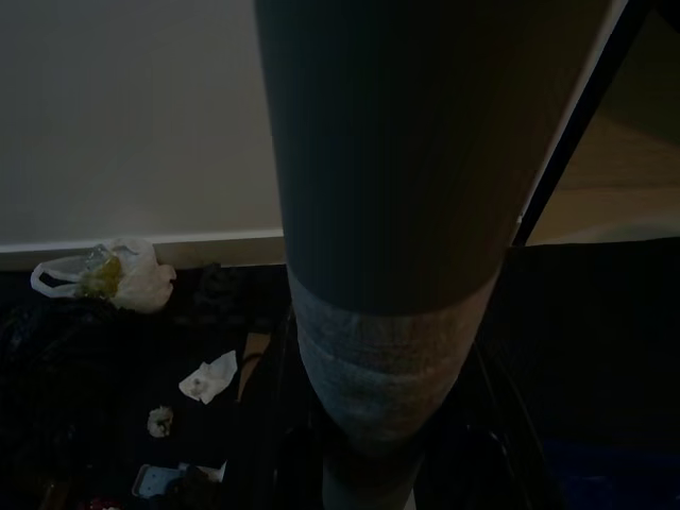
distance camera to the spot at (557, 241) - 85.8 centimetres.
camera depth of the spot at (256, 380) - 6.9 centimetres.
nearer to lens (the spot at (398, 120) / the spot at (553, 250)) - The spot at (398, 120).
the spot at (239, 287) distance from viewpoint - 78.6 centimetres.
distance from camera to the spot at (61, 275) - 72.8 centimetres.
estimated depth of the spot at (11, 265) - 81.9 centimetres.
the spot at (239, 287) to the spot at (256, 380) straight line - 73.9 centimetres.
